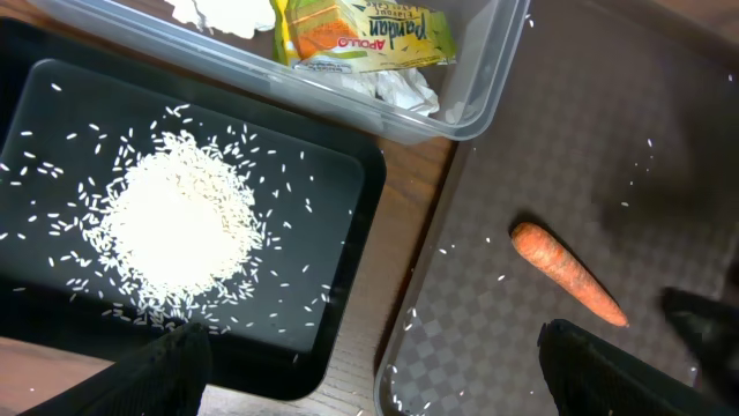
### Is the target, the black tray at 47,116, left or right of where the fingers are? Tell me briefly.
The black tray at 47,116? left.

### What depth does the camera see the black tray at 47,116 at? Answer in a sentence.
The depth is 26.3 centimetres.

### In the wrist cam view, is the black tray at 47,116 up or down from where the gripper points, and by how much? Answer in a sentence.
Moving 1.5 centimetres up aligns it.

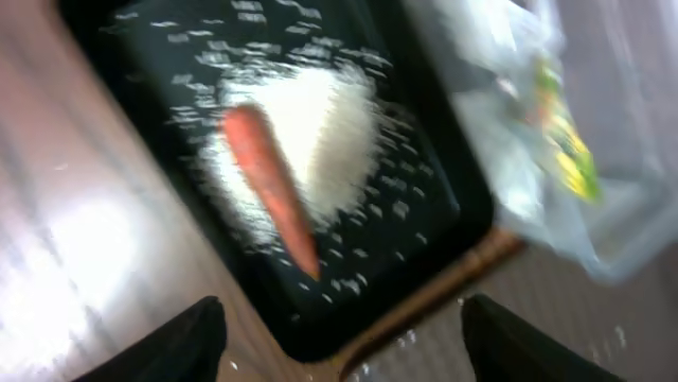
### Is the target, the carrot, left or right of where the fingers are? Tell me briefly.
The carrot? left.

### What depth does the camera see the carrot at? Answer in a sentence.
The depth is 22.8 centimetres.

